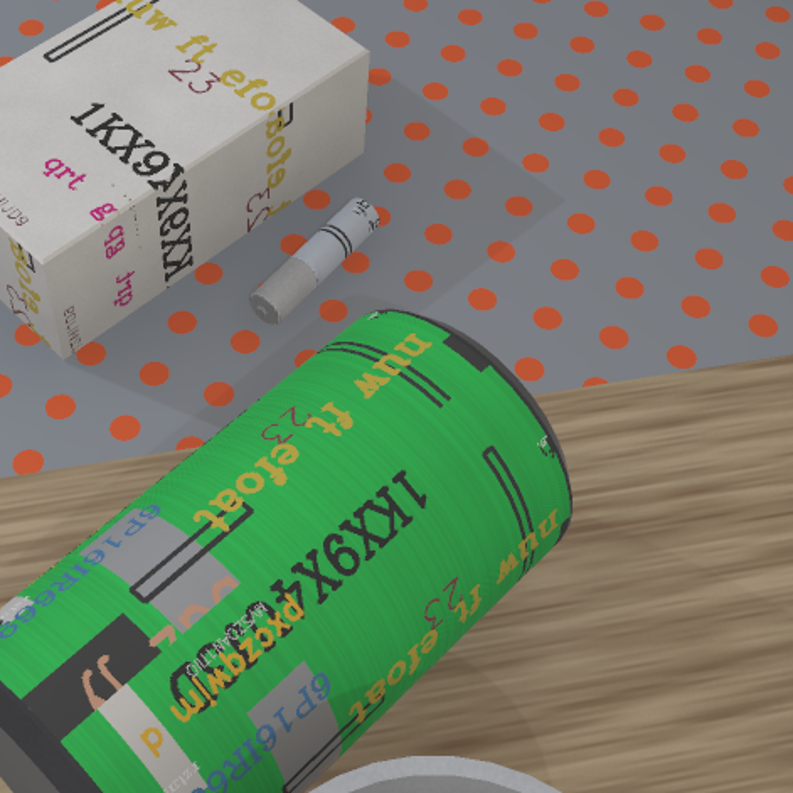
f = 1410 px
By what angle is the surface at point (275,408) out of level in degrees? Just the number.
38
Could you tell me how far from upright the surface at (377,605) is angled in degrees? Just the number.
44
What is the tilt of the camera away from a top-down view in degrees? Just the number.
35
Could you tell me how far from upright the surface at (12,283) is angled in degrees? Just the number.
0
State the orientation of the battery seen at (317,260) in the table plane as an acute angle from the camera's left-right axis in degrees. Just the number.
54
